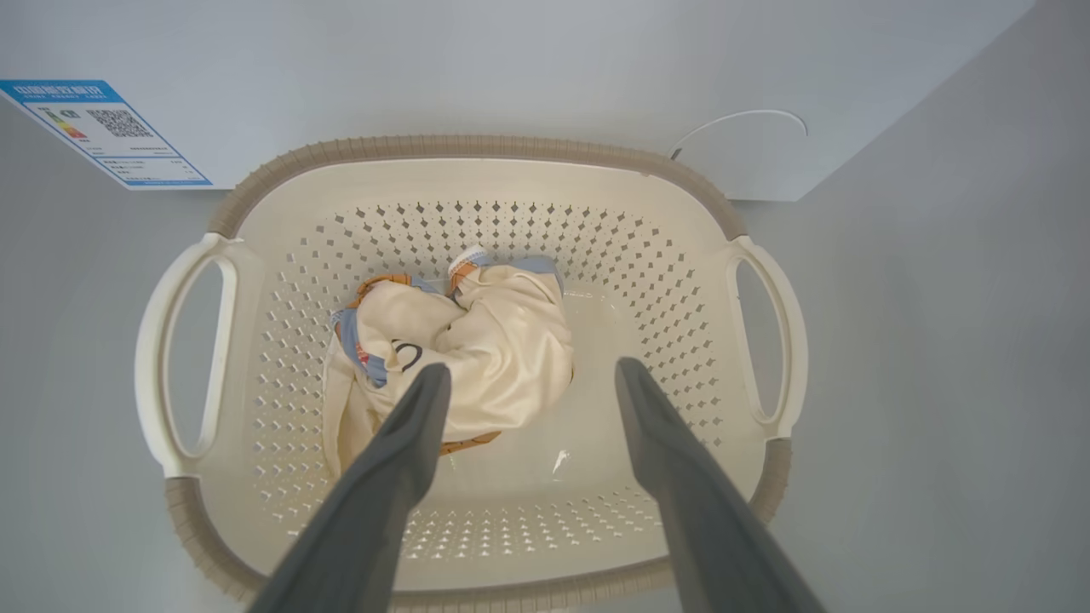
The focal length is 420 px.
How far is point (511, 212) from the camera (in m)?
0.27
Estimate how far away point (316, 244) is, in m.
0.24
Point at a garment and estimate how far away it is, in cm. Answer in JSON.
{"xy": [490, 329], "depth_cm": 23.0}
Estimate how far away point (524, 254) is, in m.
0.30
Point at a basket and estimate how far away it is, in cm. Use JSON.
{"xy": [531, 533], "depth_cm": 23.4}
